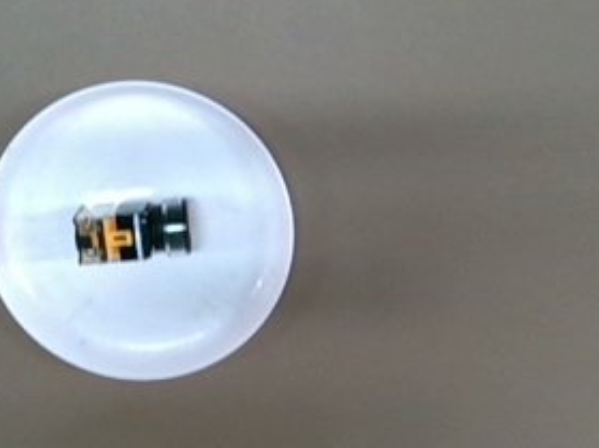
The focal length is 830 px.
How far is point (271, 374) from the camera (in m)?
0.541
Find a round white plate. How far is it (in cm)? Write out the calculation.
Pixel: (162, 316)
Edges: (138, 82), (138, 378)
Apparent size = 378 - 82 = 296 px
Real size: about 18.2 cm
Distance = focal length * real size / apparent size = 830 * 18.2 / 296 = 51.0 cm
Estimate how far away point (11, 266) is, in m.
0.502
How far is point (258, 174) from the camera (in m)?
0.500
